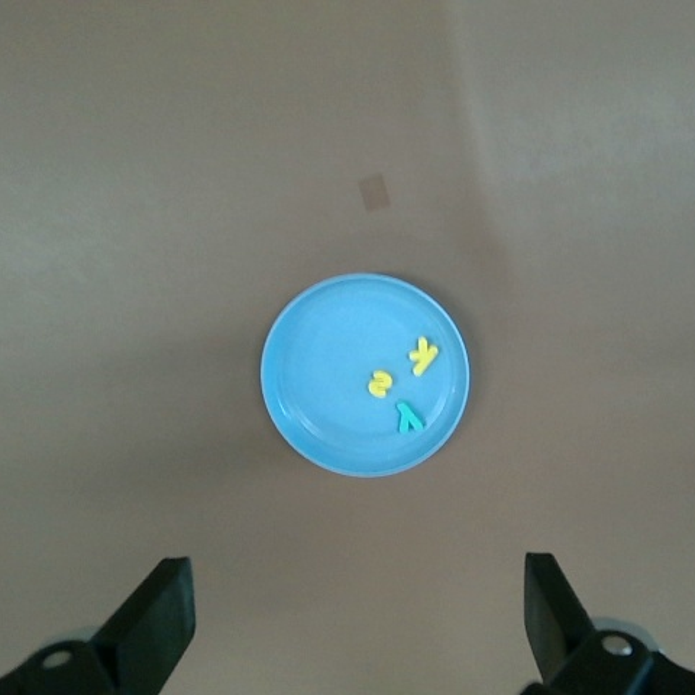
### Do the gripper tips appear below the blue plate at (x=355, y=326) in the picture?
yes

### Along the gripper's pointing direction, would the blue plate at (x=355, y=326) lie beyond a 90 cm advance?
no

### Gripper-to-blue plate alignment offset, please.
3.0 cm left, then 5.5 cm up

